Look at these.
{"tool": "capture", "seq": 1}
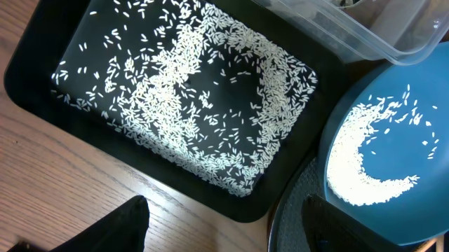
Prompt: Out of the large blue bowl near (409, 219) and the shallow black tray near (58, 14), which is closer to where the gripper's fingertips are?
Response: the shallow black tray

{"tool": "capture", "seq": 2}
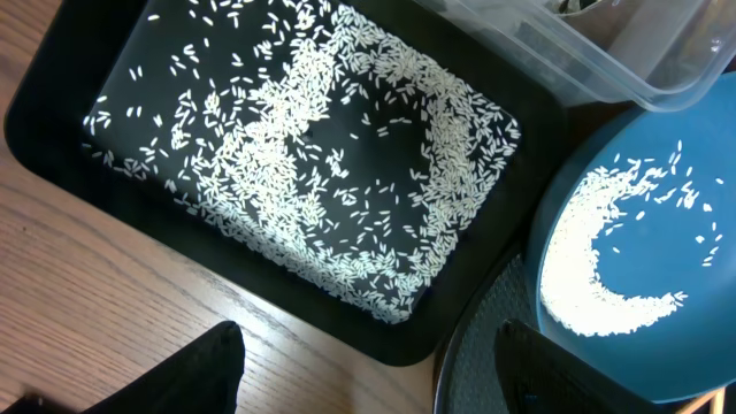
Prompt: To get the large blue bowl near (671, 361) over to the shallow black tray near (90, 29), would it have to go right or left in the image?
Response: left

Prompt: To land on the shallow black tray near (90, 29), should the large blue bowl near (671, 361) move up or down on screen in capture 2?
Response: up

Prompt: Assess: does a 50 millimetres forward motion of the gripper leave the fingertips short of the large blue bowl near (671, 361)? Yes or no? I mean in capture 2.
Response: yes

